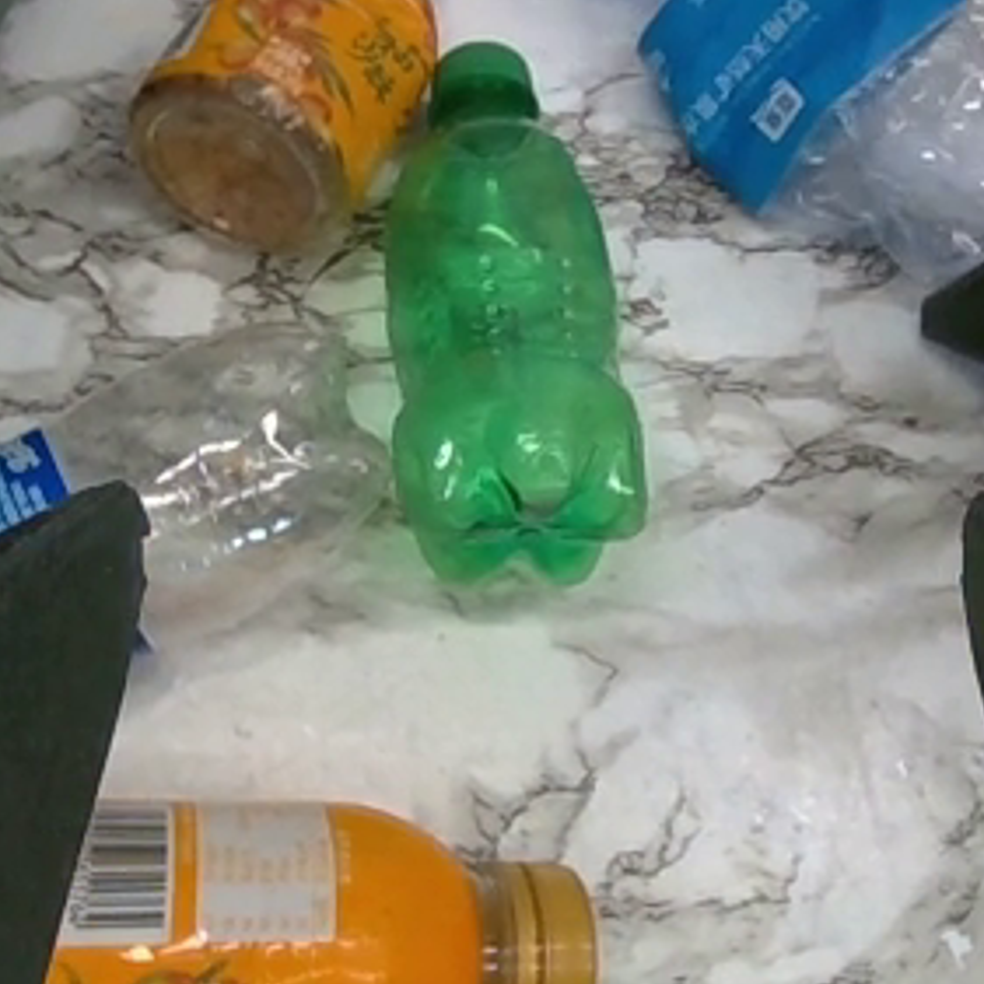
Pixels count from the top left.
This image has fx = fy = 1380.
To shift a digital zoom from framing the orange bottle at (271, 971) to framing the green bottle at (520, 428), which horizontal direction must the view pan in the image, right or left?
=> Right.
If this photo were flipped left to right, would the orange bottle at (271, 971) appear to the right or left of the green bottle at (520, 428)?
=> Right.
